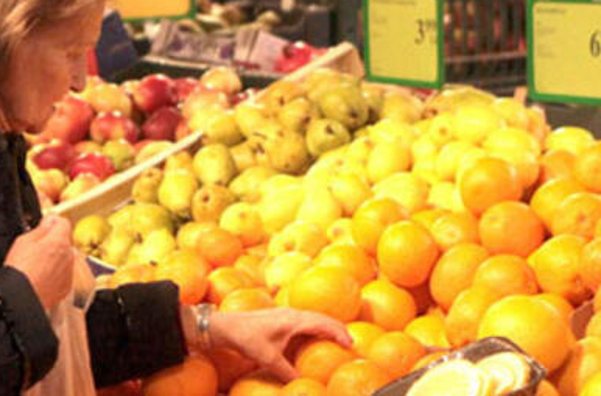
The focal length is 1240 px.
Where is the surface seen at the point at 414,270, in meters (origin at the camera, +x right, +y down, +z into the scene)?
(0.23, 0.15, 2.53)

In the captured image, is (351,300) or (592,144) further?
(592,144)

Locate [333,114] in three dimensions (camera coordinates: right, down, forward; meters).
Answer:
(0.10, -0.26, 3.84)

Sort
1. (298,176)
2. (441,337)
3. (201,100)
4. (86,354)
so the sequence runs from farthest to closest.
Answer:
(201,100) → (298,176) → (441,337) → (86,354)

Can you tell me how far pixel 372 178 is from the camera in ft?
10.9

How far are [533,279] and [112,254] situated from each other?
4.44 ft

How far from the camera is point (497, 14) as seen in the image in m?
5.46

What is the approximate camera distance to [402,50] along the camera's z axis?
382 centimetres

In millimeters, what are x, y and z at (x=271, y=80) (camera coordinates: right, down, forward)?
(-116, -471, 4973)

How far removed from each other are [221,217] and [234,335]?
3.52 ft

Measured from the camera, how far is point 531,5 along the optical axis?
341cm

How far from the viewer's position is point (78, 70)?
1893 mm

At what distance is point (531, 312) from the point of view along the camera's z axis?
2.05 metres

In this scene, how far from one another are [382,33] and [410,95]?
0.28 metres

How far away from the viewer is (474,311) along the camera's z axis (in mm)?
2289

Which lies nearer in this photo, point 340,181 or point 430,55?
point 340,181

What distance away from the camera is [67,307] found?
1946mm

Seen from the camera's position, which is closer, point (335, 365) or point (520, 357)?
point (520, 357)

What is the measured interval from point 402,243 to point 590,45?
1.10 meters

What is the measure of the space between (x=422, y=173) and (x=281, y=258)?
55cm

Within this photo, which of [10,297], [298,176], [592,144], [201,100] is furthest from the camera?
[201,100]

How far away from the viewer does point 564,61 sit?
3.37 metres

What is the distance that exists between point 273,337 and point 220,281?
0.39 metres
